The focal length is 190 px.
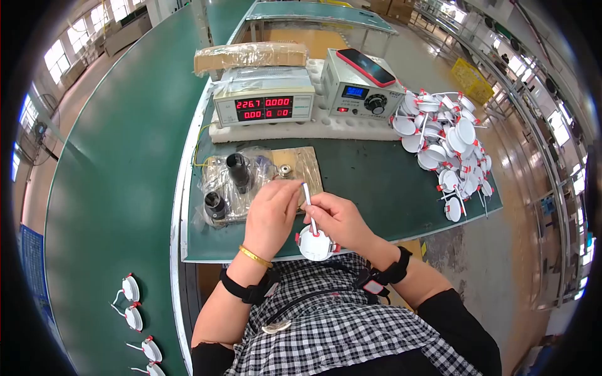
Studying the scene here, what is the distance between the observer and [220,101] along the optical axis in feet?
1.114

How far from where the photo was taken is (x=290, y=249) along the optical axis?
0.380m

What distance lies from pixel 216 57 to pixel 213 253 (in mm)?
474

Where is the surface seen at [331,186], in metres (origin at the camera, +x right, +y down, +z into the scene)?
(0.057, -0.005, 0.461)

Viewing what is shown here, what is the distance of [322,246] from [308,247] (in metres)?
0.028

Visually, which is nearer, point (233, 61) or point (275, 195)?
point (275, 195)

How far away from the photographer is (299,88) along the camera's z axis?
36.4 cm

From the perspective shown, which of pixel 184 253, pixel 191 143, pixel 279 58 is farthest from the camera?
pixel 191 143

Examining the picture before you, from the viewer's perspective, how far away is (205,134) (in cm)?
46.6

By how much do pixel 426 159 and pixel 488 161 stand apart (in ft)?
1.386

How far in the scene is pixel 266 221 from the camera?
0.269m

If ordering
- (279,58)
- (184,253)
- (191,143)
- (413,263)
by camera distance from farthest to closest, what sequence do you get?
1. (191,143)
2. (279,58)
3. (184,253)
4. (413,263)

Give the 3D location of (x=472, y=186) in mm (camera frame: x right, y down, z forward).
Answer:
(554, -7, 472)

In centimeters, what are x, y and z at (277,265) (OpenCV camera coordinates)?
(-8.5, 21.8, 50.7)

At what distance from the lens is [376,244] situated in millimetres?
289

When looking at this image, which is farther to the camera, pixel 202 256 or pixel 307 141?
pixel 307 141

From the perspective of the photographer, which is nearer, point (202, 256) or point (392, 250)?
point (392, 250)

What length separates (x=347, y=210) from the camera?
0.292 meters

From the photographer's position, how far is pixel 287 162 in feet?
1.481

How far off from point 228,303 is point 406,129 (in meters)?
0.593

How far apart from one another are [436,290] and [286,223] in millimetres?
301

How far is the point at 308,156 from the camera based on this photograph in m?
0.468

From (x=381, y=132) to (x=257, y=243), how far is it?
1.519ft
